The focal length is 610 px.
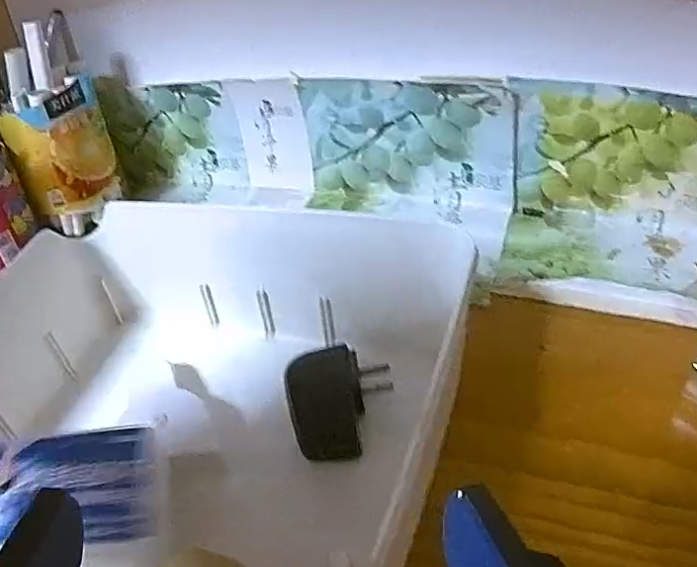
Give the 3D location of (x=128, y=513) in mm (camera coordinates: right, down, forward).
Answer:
(-84, 89, 214)

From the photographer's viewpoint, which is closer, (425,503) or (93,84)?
(425,503)

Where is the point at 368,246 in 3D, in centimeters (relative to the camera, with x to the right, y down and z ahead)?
(1.0, -1.8, 29.8)

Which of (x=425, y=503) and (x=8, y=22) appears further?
(x=8, y=22)

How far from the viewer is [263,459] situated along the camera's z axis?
28.9 centimetres

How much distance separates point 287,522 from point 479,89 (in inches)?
11.33

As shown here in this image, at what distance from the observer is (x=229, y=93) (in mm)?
453

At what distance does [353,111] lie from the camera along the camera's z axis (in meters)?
0.430

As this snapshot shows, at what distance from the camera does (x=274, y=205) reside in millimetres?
478

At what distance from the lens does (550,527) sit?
244 millimetres

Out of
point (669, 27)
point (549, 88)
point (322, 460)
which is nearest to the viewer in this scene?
point (322, 460)

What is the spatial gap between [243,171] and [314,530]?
1.066ft

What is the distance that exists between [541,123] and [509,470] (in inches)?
9.19

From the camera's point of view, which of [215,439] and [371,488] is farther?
[215,439]

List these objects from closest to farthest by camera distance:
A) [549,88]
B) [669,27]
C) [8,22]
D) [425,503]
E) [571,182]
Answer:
[425,503], [669,27], [549,88], [571,182], [8,22]

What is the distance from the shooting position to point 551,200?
424 millimetres

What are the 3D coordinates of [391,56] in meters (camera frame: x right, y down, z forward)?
(0.032, -0.154, 0.396)

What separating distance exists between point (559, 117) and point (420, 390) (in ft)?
0.683

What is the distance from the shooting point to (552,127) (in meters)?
0.388

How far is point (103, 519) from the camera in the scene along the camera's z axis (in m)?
0.210

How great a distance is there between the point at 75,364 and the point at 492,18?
341 mm

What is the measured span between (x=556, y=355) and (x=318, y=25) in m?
0.264

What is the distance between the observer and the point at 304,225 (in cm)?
30.2
